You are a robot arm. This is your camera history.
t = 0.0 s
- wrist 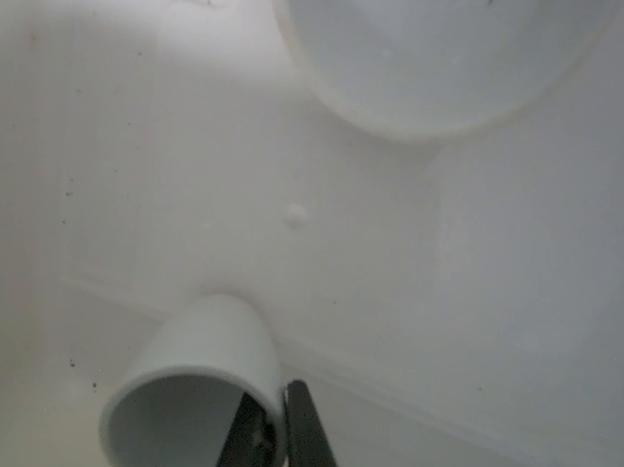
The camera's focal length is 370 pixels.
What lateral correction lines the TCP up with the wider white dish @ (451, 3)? 4.3cm to the right.
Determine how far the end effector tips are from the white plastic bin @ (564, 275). About 8.5cm.
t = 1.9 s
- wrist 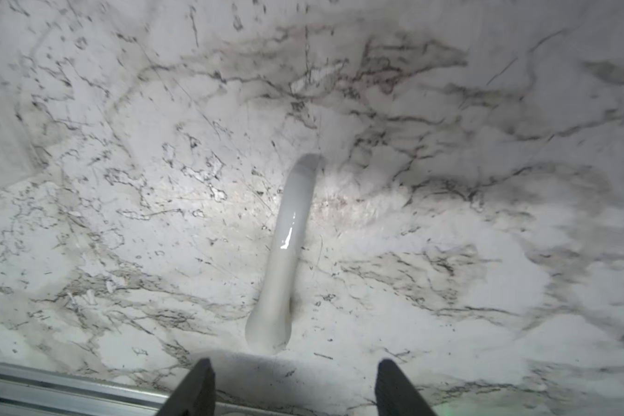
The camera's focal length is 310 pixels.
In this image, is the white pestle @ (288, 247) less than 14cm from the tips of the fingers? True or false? True.
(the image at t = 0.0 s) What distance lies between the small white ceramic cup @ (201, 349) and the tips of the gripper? About 2.3cm.
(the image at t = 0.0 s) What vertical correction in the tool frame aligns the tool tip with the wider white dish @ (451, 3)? 8.6cm up.
